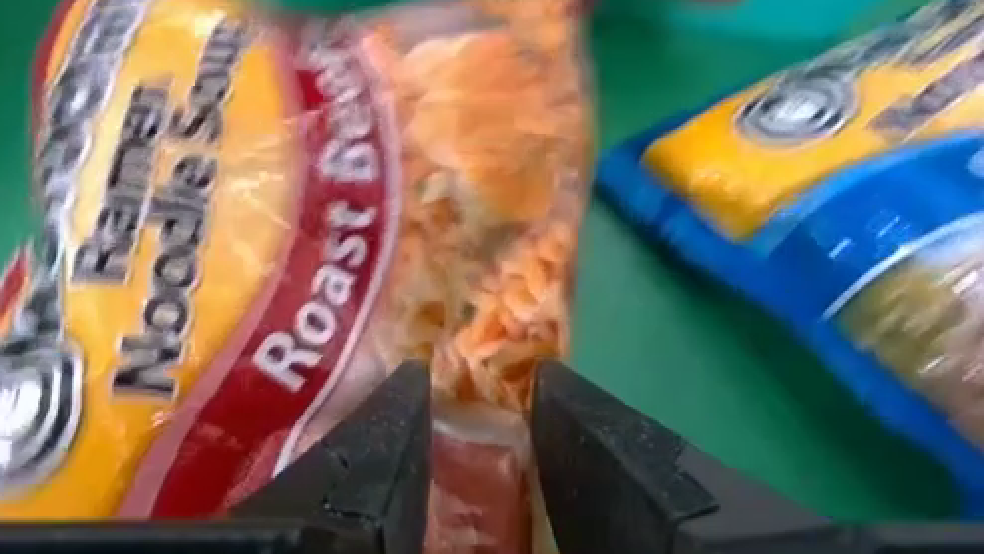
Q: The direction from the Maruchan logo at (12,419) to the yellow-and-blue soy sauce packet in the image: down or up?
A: up
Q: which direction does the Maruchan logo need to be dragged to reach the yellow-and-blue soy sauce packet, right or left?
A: right
